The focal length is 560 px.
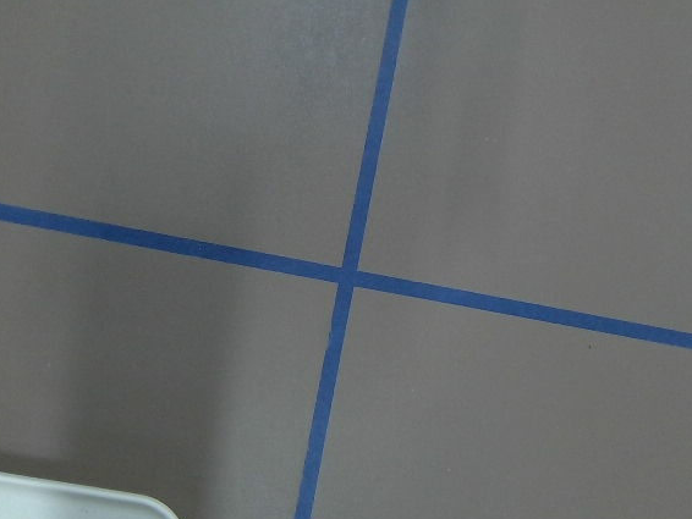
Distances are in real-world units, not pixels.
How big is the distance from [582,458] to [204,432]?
246 millimetres

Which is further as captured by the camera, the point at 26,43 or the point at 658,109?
the point at 658,109

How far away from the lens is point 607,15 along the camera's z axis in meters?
0.39

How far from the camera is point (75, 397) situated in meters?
0.34

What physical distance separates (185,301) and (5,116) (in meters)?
0.16

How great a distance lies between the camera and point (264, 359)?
352mm

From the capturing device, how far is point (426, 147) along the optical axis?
1.208 ft

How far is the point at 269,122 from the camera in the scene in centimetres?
35.9

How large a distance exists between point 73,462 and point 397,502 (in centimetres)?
20.1

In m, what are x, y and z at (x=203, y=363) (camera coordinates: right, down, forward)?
(-0.088, 0.065, 0.348)

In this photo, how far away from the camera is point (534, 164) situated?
375 millimetres

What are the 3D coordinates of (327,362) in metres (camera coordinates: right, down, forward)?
(-0.012, 0.065, 0.356)

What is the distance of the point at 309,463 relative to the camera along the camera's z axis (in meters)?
0.35

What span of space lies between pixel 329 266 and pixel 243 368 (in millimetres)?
83

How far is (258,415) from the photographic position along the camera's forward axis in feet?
1.15

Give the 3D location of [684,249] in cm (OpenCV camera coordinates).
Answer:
(23.0, -0.7, 38.3)

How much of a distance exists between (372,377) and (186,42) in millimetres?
242

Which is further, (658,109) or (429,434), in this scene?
(658,109)

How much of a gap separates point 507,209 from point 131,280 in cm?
24.4

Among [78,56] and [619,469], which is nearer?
[78,56]

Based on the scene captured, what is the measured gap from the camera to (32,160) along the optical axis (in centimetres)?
34.3
